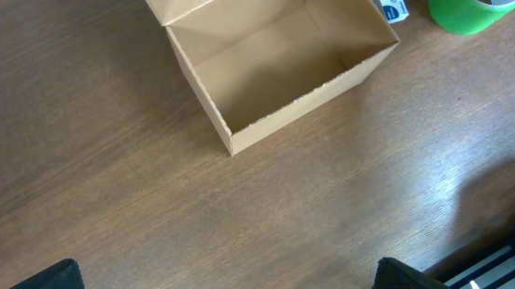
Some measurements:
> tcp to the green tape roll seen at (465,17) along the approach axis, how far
Looks like 0.339 metres.
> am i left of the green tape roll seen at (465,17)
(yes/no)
yes
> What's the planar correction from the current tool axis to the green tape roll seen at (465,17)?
Shift 0.286 metres right and 0.077 metres up.
